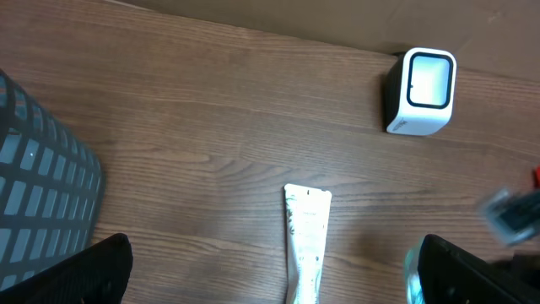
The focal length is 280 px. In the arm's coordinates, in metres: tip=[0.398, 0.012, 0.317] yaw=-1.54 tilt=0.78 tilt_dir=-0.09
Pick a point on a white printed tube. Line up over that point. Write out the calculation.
White printed tube: pixel (306, 199)
Spot straight below the gripper: (242, 243)
Offset right in the picture ~ 0.095 m
Offset up in the picture ~ 0.065 m
Picture right, in the arm's axes = (cos(yaw), sin(yaw)) = (cos(-1.54), sin(-1.54)) = (0.031, -1.000)
Picture up, in the arm's axes = (-sin(yaw), cos(yaw)) = (1.000, 0.031)
Move = offset right * picture right + offset up * picture up = 0.095 * (0.031, -1.000) + 0.065 * (1.000, 0.031) = (0.068, -0.093) m
Target = tip + move = (0.398, 0.012) + (0.068, -0.093) = (0.466, -0.081) m
Length of the move = sqrt(0.068**2 + (-0.093)**2) = 0.115 m
Lined up before moving (within 0.02 m)? 0.115 >= 0.02, so no
